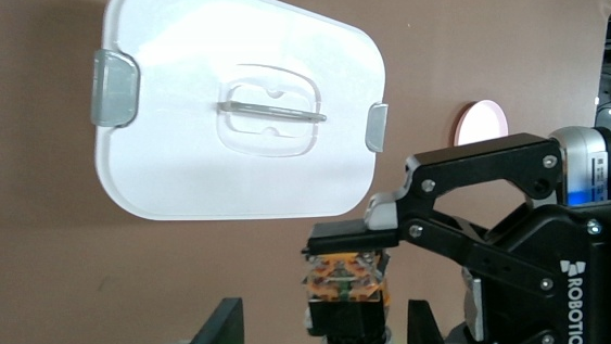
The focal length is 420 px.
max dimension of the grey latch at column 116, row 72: 6.4 cm
